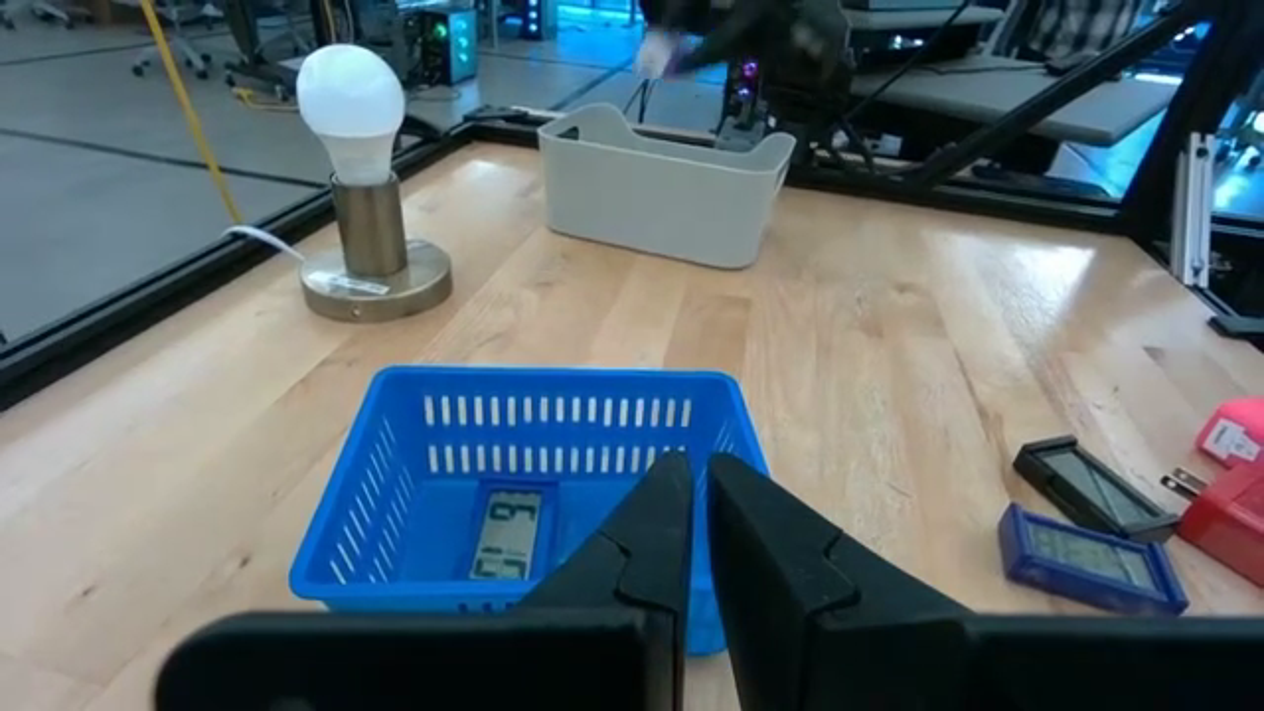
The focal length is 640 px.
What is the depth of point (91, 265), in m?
2.043
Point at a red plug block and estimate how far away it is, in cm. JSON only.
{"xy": [1221, 522], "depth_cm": 28.8}
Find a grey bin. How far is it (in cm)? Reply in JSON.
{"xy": [664, 198], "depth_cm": 49.2}
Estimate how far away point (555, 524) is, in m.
0.280
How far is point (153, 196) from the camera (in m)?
2.529
